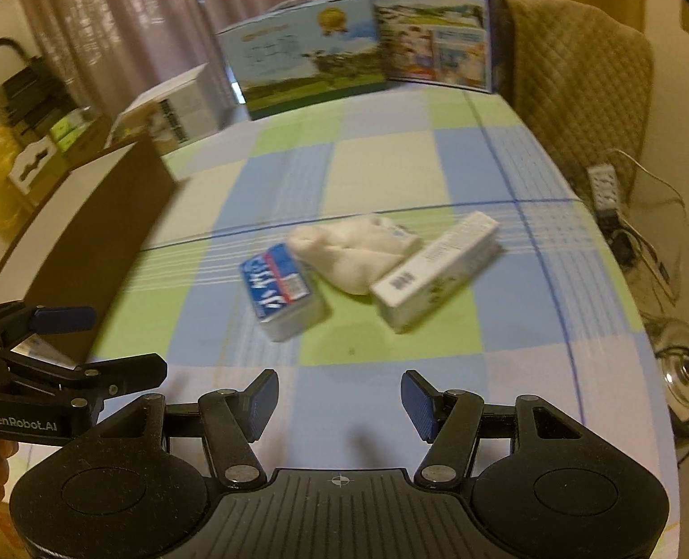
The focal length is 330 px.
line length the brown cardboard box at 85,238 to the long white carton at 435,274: 40 centimetres
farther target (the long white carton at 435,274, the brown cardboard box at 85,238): the brown cardboard box
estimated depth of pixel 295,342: 29 centimetres
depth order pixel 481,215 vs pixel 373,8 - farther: pixel 373,8
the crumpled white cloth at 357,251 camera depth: 27 centimetres
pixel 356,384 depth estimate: 25 centimetres
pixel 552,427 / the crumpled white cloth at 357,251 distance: 21 centimetres
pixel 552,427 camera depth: 7 centimetres
